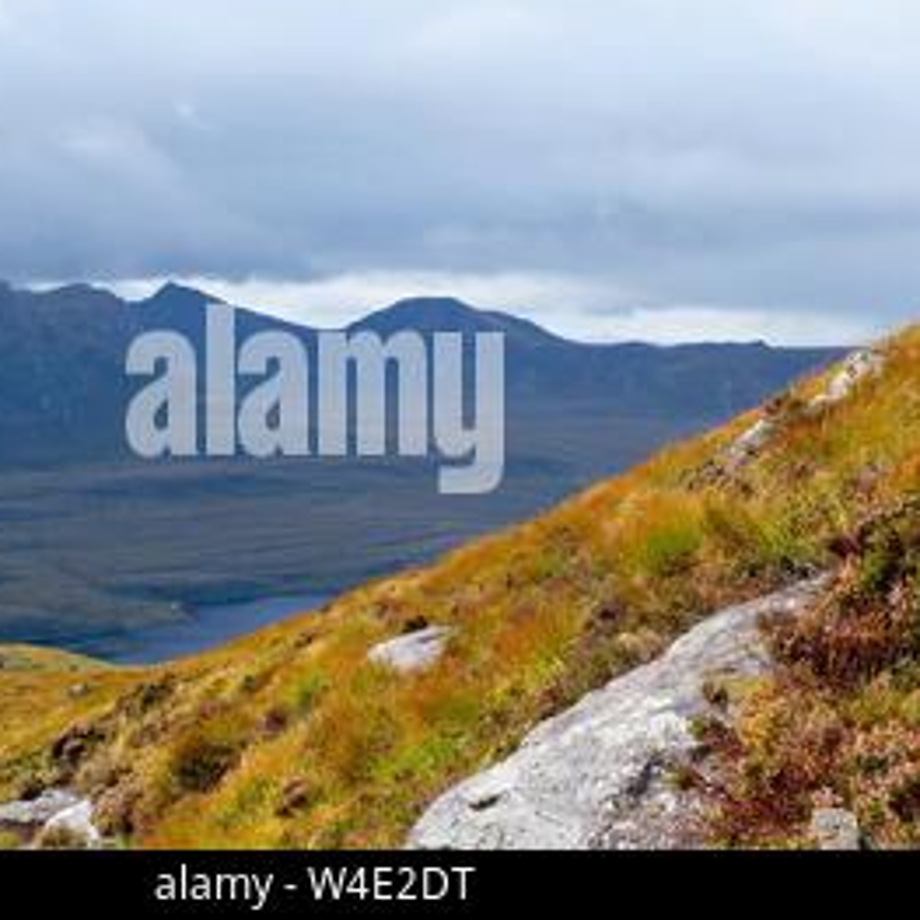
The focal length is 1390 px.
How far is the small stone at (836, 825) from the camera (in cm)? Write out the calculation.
Edges: (809, 833), (862, 833)
Real span ≈ 35.5 cm
Span in pixels = 862 − 809 = 53 px
Distance = focal length × real span / span in pixels = 1390 × 35.5 / 53 = 931.0 cm
